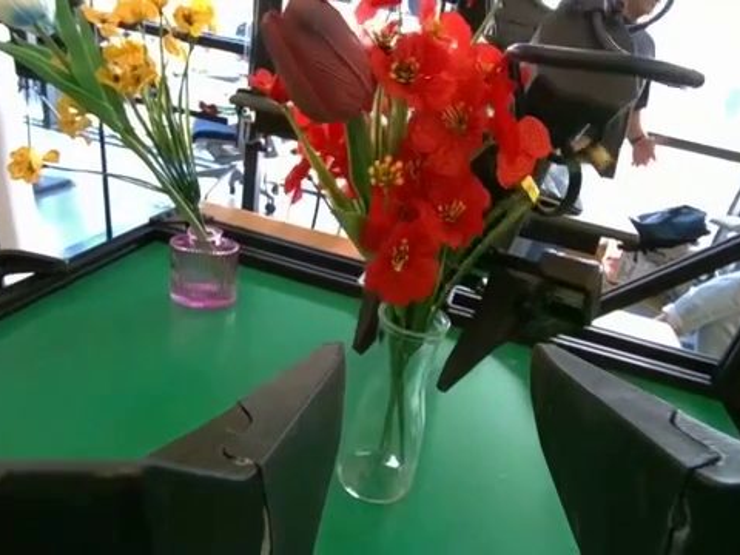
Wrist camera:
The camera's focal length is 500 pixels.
The camera is separated from point 210,238 by 517 millimeters.
The distance from the camera to point 182,396 is 413 millimeters.
The estimated depth of point 276,350 from the camera is 490 millimeters.
The camera sees point 79,420 at a depth of 374 millimeters.
